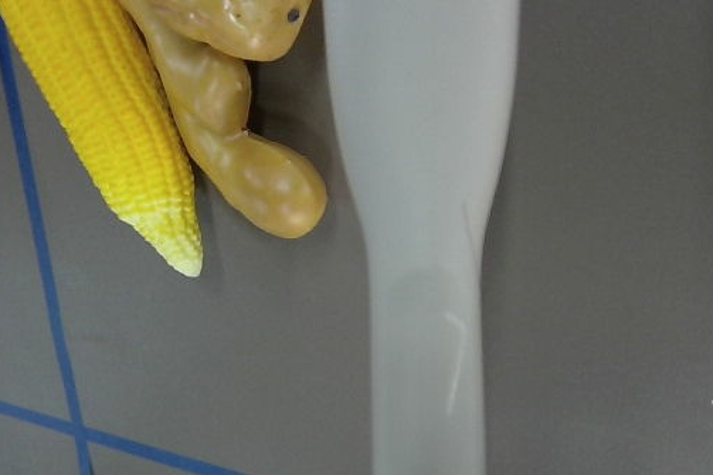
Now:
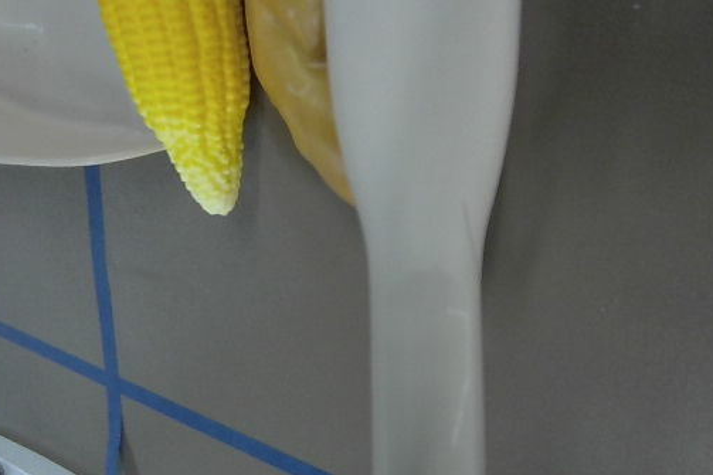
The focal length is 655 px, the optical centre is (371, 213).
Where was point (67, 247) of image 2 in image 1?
[29, 324]
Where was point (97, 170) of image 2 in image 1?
[48, 261]
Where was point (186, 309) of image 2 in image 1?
[131, 363]
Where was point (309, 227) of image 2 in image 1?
[215, 288]
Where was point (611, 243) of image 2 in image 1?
hidden
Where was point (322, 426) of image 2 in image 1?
[247, 441]
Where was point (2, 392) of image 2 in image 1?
out of view
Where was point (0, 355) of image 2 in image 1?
out of view
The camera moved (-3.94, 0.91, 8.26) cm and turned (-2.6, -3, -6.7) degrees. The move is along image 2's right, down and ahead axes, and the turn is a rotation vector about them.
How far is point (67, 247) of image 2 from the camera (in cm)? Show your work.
In image 1: (29, 324)
Lens distortion: small
Corrected for the turn = (29, 324) rotated by (2.6, 3, 6.7) degrees = (65, 254)
Shift in y = 254 − 247 = 7 px, too small to triangulate
Depth by eye ≈ 32.3 cm
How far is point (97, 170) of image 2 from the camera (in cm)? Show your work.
In image 1: (48, 261)
Lens distortion: small
Corrected for the turn = (48, 261) rotated by (2.6, 3, 6.7) degrees = (88, 195)
Shift in y = 195 − 170 = 25 px
Pixels from centre = 195 − 213 = -18 px
Depth = (focal length × move down − pixels from centre × move ahead) / shift = (655 × 0.91 − (-18) × 8.26) / 25 = (596.05 − (-148.68)) / 25 = 744.73 / 25 = 29.8 cm
